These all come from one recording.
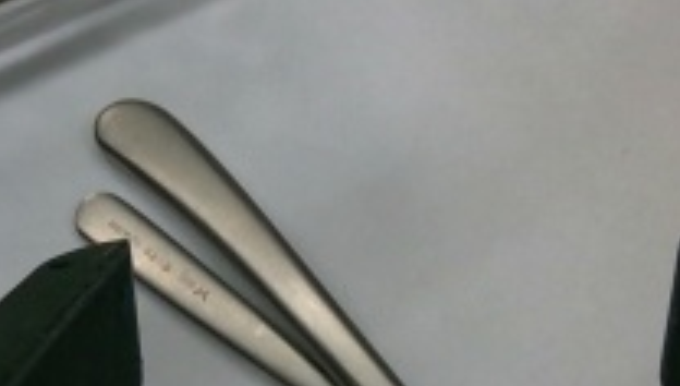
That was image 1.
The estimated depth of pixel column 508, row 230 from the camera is 184 mm.
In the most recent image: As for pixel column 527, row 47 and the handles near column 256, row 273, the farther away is pixel column 527, row 47.
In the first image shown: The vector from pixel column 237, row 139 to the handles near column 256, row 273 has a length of 37 mm.
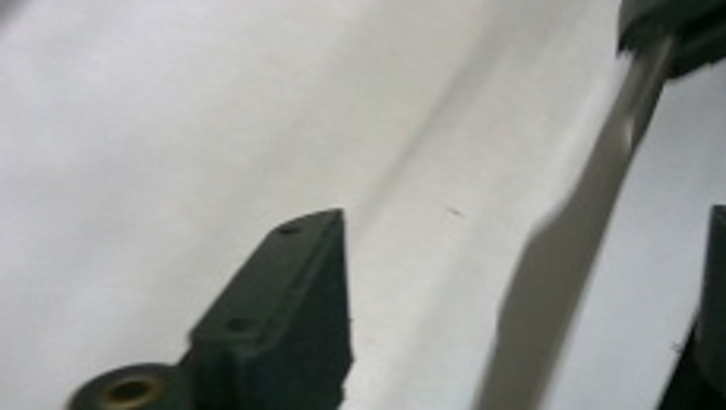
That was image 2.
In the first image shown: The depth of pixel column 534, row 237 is 185 mm.
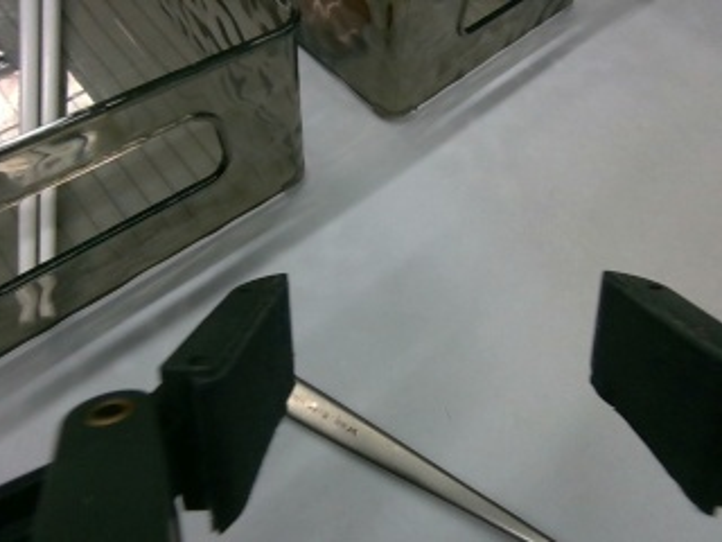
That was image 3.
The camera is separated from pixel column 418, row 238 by 202 mm.
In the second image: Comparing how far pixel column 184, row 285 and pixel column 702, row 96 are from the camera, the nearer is pixel column 184, row 285.
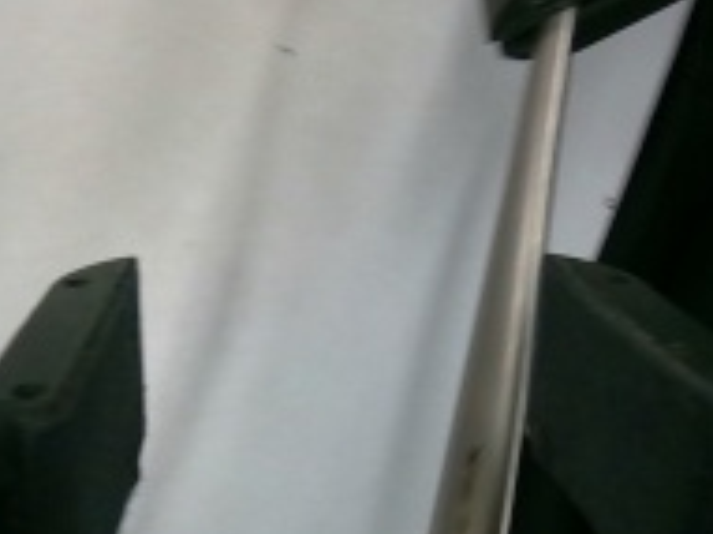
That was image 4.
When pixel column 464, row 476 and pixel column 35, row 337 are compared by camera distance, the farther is pixel column 464, row 476.
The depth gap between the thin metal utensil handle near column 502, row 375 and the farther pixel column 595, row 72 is 96 mm.
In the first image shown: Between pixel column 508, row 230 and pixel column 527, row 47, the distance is 56 mm.
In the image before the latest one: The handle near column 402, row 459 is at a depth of 163 mm.
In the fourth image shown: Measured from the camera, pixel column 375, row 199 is 198 mm away.
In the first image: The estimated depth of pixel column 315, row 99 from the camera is 190 mm.
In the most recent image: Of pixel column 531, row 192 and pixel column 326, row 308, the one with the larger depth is pixel column 326, row 308.
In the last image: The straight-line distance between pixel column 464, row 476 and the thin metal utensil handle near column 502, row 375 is 17 mm.
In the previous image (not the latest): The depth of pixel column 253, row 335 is 80 mm.
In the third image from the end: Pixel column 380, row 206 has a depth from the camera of 226 mm.
